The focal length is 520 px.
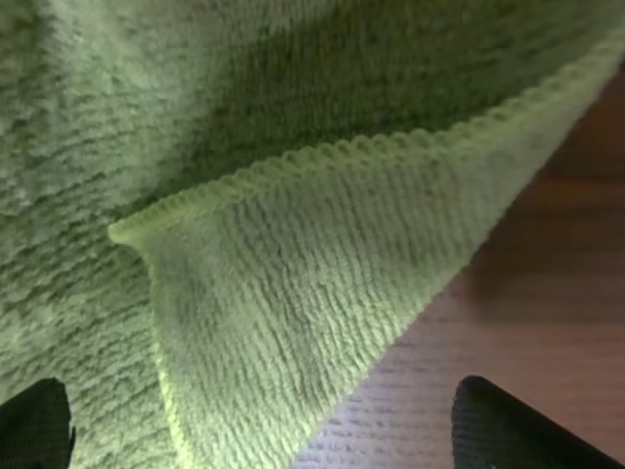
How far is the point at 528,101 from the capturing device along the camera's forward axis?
0.089 meters

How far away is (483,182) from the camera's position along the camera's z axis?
9.3cm

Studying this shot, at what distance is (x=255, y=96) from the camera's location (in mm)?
97

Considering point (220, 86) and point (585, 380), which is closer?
point (220, 86)

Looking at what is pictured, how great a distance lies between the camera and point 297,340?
99mm

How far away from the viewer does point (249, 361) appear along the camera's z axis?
101 millimetres

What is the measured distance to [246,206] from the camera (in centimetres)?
9.6

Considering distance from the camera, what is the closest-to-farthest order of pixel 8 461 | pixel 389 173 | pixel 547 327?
pixel 8 461 → pixel 389 173 → pixel 547 327

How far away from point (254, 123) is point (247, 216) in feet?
0.059

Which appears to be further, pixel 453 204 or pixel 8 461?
pixel 453 204

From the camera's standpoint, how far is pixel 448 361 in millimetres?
117

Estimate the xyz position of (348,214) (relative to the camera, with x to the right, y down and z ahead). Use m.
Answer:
(0.006, -0.004, 0.094)

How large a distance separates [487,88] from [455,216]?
0.022m

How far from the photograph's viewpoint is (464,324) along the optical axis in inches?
4.48

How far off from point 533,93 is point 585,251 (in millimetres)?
36

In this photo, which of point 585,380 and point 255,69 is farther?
point 585,380

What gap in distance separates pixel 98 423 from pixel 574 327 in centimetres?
10.6

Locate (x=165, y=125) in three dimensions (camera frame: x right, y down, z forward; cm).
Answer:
(-2.9, -2.2, 9.9)

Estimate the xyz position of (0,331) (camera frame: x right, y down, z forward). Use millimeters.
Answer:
(-69, 22, 108)

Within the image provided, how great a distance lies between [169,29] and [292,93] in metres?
0.025

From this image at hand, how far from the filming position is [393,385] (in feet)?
0.396

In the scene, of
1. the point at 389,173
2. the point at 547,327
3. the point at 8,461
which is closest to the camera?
the point at 8,461

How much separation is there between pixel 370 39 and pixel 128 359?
3.33 inches
